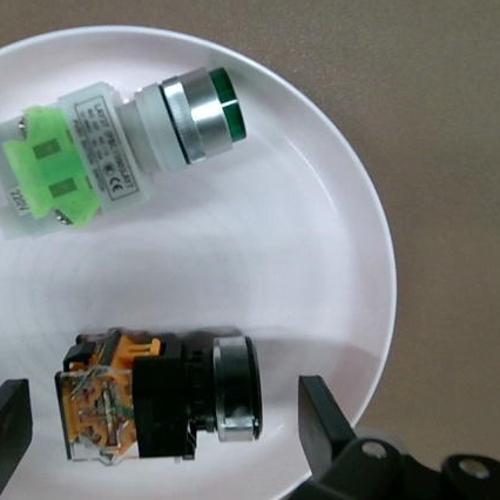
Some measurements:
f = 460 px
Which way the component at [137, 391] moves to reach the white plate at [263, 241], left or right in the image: right.
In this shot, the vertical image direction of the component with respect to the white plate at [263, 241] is down.
